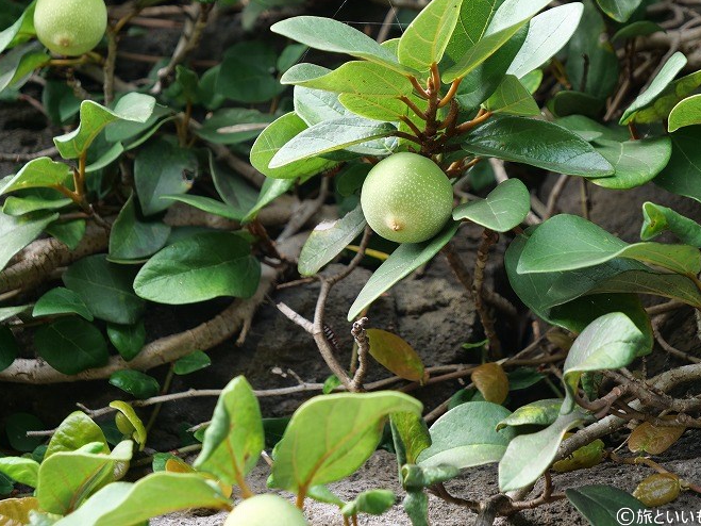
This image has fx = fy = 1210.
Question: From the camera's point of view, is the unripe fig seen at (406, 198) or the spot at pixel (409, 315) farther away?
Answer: The spot at pixel (409, 315) lies farther out.

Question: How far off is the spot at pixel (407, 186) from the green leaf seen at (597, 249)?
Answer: 7.0 centimeters or so.

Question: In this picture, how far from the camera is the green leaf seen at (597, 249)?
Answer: Maybe 41.9 centimeters.

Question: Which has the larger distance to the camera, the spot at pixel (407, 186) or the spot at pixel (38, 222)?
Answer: The spot at pixel (38, 222) is farther.

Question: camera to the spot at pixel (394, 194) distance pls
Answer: Around 42.8 centimeters.

